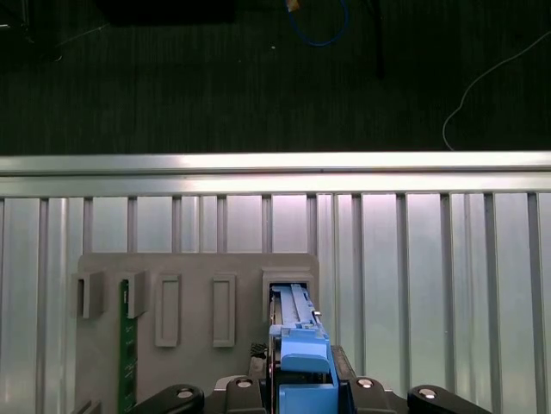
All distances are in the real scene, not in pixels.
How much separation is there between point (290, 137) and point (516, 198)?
0.856 metres

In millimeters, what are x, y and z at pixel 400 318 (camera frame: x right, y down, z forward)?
(110, 95, 299)

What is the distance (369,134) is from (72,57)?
1.015m

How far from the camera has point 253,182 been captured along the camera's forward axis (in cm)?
30.2

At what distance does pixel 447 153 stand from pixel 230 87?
0.941 metres

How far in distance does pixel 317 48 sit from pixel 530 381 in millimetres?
1081

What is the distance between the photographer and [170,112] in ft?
3.661

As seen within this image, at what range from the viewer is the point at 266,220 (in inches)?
11.89

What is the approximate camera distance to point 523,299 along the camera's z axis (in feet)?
0.983

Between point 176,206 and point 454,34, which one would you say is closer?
point 176,206

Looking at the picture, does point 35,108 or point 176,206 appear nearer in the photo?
point 176,206

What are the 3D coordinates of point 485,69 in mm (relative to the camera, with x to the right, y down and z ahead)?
(706, -476, 1132)

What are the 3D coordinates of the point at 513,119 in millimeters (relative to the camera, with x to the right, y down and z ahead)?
(794, -307, 1125)

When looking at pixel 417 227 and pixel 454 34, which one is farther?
pixel 454 34

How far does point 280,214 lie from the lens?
301mm

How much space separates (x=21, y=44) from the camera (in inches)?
43.77

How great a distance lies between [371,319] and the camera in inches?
11.76

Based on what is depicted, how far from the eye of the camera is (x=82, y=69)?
1.117 metres

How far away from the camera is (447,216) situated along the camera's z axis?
0.997 ft

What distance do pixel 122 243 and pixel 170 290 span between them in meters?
0.062

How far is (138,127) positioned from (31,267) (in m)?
0.913
